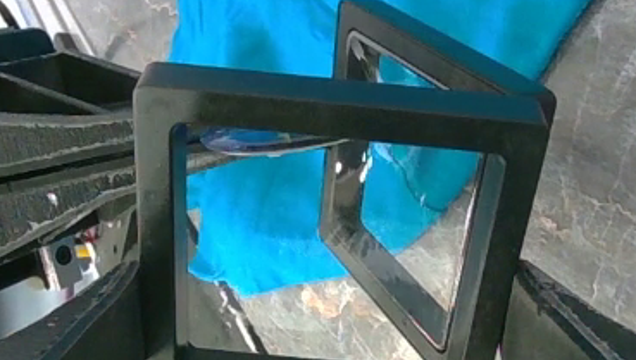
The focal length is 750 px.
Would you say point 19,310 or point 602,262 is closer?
point 602,262

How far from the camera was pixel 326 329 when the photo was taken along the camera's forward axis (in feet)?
0.935

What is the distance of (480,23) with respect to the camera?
20.5 centimetres

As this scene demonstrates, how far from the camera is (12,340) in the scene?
0.343 ft

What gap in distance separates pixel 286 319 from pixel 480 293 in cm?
18.3

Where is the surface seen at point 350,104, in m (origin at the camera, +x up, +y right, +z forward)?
(0.012, 0.005, 0.121)

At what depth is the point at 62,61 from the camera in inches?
8.56

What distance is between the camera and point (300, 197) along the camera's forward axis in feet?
0.919

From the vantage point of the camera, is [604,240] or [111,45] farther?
[111,45]

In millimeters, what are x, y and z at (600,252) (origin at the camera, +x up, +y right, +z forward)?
(-18, 70, 182)

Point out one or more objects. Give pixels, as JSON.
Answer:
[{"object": "open black square frame case", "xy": [331, 240]}]

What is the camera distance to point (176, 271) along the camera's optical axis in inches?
5.38

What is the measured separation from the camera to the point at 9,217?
0.170 m

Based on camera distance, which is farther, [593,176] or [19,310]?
[19,310]

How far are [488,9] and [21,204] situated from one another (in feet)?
0.422

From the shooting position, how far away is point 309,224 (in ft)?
0.906

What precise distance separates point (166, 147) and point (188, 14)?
256mm

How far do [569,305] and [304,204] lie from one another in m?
0.170
